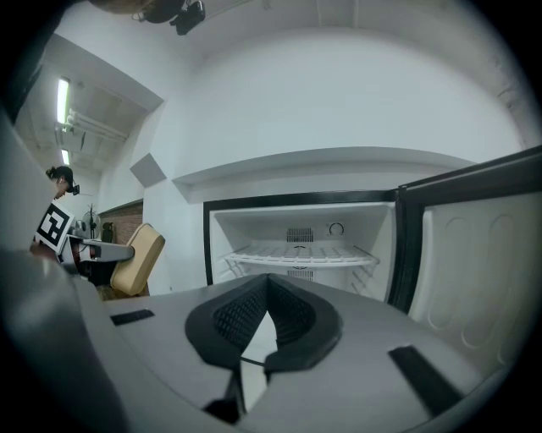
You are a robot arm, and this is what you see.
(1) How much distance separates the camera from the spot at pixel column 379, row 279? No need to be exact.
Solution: 20 centimetres.
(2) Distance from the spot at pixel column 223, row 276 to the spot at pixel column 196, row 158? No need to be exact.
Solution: 70 centimetres
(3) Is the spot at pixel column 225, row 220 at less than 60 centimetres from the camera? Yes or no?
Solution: yes
